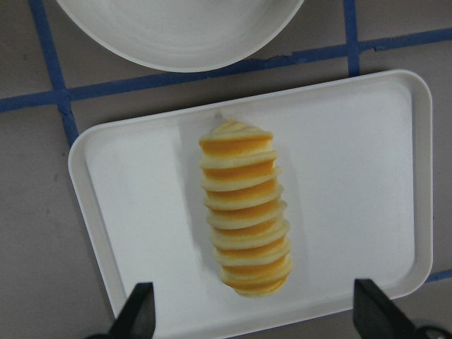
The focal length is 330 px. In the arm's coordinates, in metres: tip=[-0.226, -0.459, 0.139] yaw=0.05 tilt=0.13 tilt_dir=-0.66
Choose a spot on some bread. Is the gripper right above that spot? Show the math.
Bread: pixel (244, 218)
Going straight down, the gripper lands at: (230, 219)
Error right in the image ≈ 0.010 m
Error up in the image ≈ 0.001 m
Image right, in the arm's axes = (cos(yaw), sin(yaw)) = (cos(0.05), sin(0.05)) = (0.999, 0.050)
Image up, in the arm's axes = (-sin(yaw), cos(yaw)) = (-0.050, 0.999)
Move = error right × image right + error up × image up = 0.010 × (0.999, 0.050) + 0.001 × (-0.050, 0.999) = (0.010, 0.001) m
Target = tip + move = (-0.226, -0.459) + (0.010, 0.001) = (-0.216, -0.458) m
Distance to move = √(0.010² + 0.001²) = 0.010 m
Lined up (within 0.02 m)? 0.010 < 0.02, so yes
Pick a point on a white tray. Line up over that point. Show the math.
White tray: pixel (352, 176)
Going straight down, the gripper lands at: (230, 219)
Error right in the image ≈ 0.116 m
Error up in the image ≈ 0.021 m
Image right, in the arm's axes = (cos(yaw), sin(yaw)) = (cos(0.05), sin(0.05)) = (0.999, 0.050)
Image up, in the arm's axes = (-sin(yaw), cos(yaw)) = (-0.050, 0.999)
Move = error right × image right + error up × image up = 0.116 × (0.999, 0.050) + 0.021 × (-0.050, 0.999) = (0.115, 0.027) m
Target = tip + move = (-0.226, -0.459) + (0.115, 0.027) = (-0.111, -0.432) m
Distance to move = √(0.115² + 0.027²) = 0.118 m
Already lined up (within 0.02 m)? 0.118 ≥ 0.02, so no
